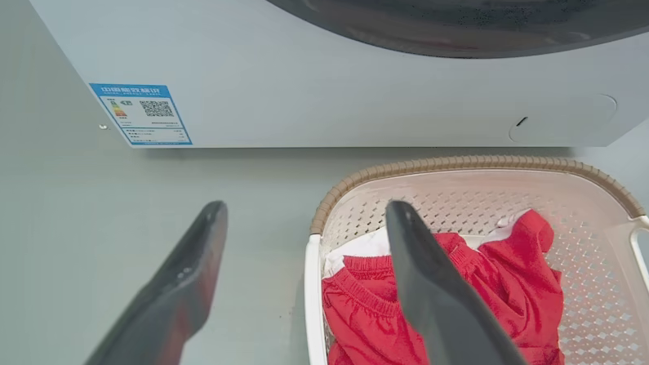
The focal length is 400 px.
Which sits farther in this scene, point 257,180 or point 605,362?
point 257,180

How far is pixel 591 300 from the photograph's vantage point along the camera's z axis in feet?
1.263

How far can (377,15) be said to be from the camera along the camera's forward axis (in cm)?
26.2

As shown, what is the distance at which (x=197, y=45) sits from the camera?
325 mm

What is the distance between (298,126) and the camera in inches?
17.16

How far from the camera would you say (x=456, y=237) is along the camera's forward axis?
1.394 feet

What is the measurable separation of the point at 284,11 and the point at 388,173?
0.494 feet

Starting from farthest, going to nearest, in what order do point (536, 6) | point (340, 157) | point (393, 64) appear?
1. point (340, 157)
2. point (393, 64)
3. point (536, 6)

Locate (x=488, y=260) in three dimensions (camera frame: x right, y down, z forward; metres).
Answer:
(0.170, 0.082, 0.412)

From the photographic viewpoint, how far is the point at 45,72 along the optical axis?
1.728 ft

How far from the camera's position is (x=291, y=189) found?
48.8 cm

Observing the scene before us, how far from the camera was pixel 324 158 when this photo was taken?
1.677 feet

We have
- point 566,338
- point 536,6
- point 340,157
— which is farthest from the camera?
point 340,157

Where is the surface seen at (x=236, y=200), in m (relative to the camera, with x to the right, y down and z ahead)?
(-0.105, 0.022, 0.473)

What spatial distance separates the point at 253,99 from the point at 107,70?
0.133m

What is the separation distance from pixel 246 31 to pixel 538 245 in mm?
349

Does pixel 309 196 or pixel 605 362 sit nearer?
pixel 605 362

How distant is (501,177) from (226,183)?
0.304 meters

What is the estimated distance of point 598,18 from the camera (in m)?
0.277

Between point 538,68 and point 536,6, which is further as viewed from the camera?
point 538,68

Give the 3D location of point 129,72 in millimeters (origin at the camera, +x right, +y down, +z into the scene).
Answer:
(-173, -98, 348)

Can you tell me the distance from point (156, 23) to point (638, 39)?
396 mm

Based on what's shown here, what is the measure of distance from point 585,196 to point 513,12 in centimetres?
20.0
